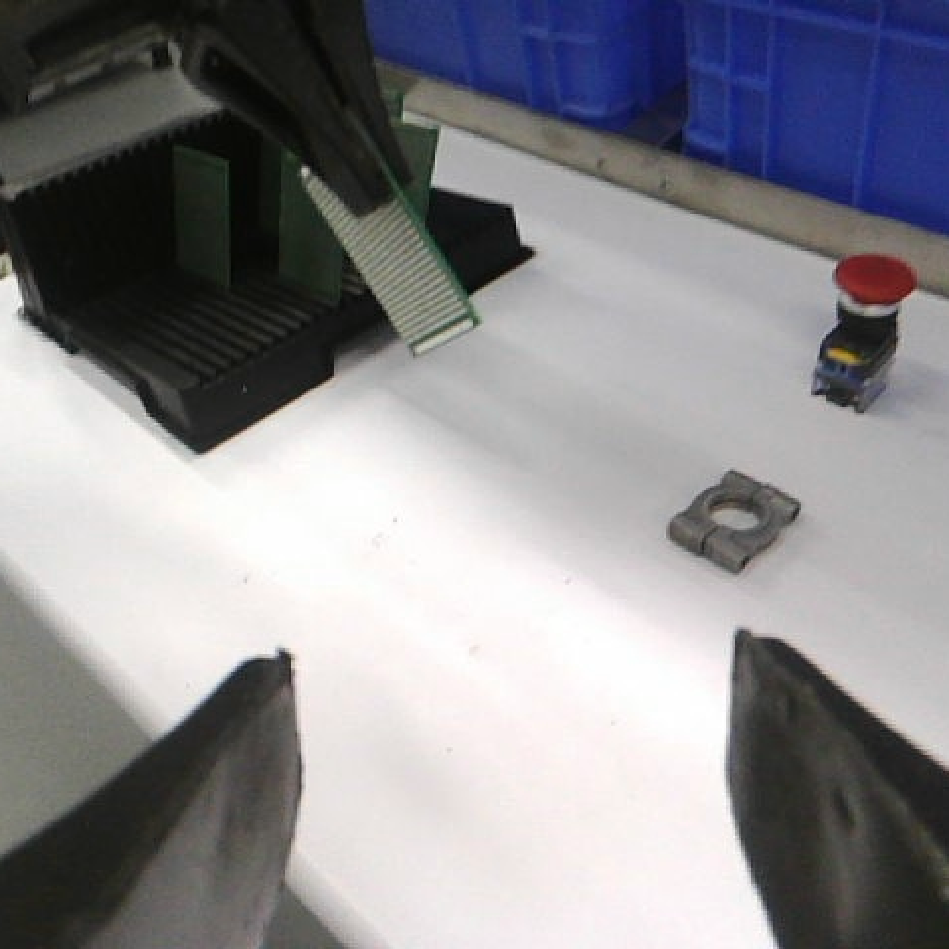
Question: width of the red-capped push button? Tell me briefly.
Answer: About 3.7 cm.

